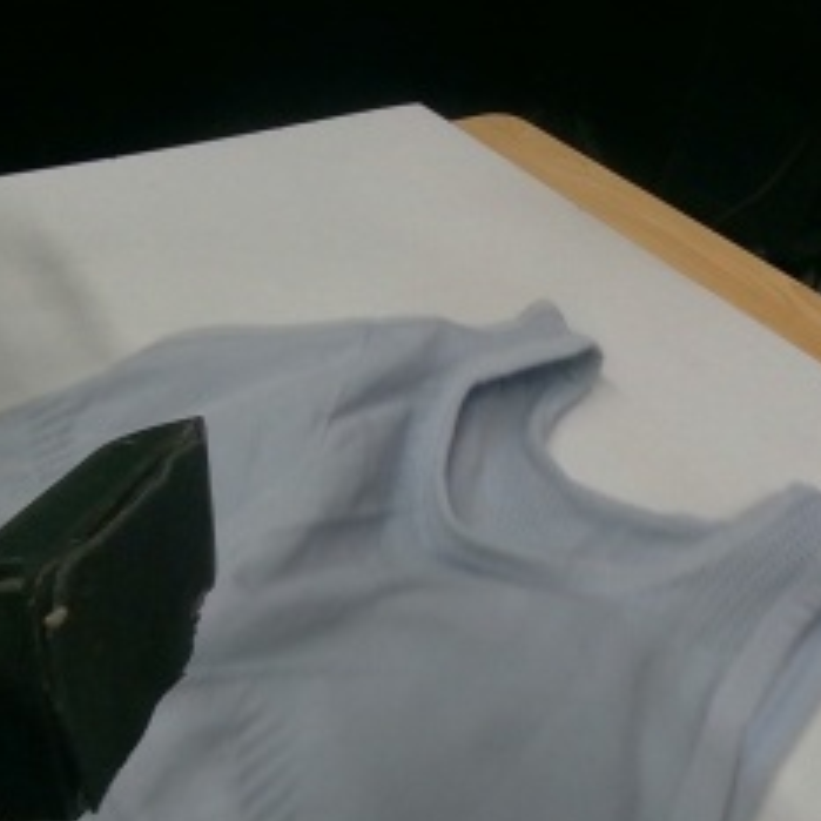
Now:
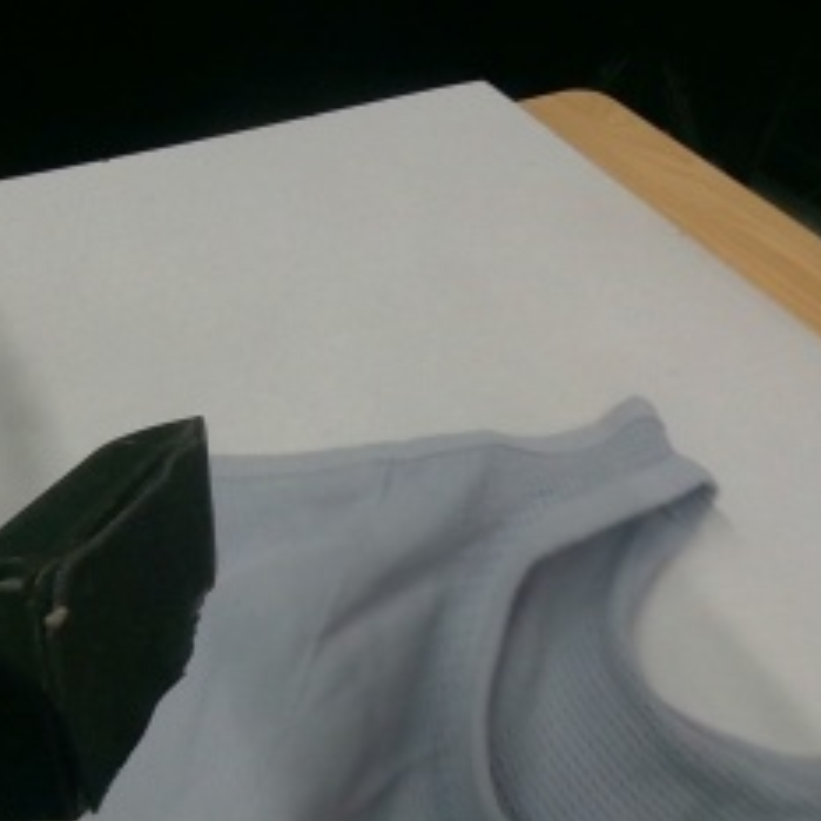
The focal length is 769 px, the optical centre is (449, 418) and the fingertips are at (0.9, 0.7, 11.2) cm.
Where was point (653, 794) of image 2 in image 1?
[561, 526]
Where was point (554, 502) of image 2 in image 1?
[487, 354]
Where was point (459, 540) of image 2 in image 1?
[419, 374]
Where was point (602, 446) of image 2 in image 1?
[520, 329]
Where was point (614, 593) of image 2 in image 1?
[533, 419]
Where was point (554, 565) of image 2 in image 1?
[488, 393]
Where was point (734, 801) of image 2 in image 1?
[618, 526]
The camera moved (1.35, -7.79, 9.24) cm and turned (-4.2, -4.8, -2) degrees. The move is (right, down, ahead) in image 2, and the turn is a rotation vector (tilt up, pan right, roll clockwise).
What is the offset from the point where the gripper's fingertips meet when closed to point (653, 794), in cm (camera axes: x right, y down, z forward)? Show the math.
Same point in image 1: (561, 526)
Lens distortion: small
With the camera's turn undone = (561, 526) rotated by (4.2, 4.8, 2) degrees = (624, 475)
Shift in y = 475 − 794 = -319 px
Pixels from centre = 475 − 418 = 57 px
Depth = (focal length × move down − pixels from centre × move ahead) ÷ shift = (769 × (-7.79) − 57 × 9.24) ÷ (-319) = (-5990.51 − 526.68) ÷ (-319) = -6517.19 ÷ (-319) = 20.4 cm
Right of the camera ≈ 5.5 cm
Down from the camera ≈ 10.1 cm
From the fingertips = (right, down, depth) − fingertips = (5.5, 10.1, 20.4) − (0.9, 0.7, 11.2) = (4.6, 9.4, 9.2) cm
Between the fingers? no
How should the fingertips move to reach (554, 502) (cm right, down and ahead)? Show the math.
Same point in image 1: (487, 354)
Lens distortion: small
With the camera's turn undone = (487, 354) rotated by (4.2, 4.8, 2) degrees = (556, 299)
Shift in y = 299 − 502 = -203 px
Pixels from centre = 299 − 418 = -119 px
Depth = (focal length × move down − pixels from centre × move ahead) ÷ shift = (769 × (-7.79) − (-119) × 9.24) ÷ (-203) = (-5990.51 − (-1099.56)) ÷ (-203) = -4890.95 ÷ (-203) = 24.1 cm
Right of the camera = (x − centre x) × depth ÷ focal length = (554 − 449) × 24.1 ÷ 769 = 3.3 cm
Down from the camera = (y − centre y) × depth ÷ focal length = (502 − 418) × 24.1 ÷ 769 = 2.6 cm
From the fingertips = (right, down, depth) − fingertips = (3.3, 2.6, 24.1) − (0.9, 0.7, 11.2) = (2.4, 1.9, 12.9) cm
Between the fingers? no
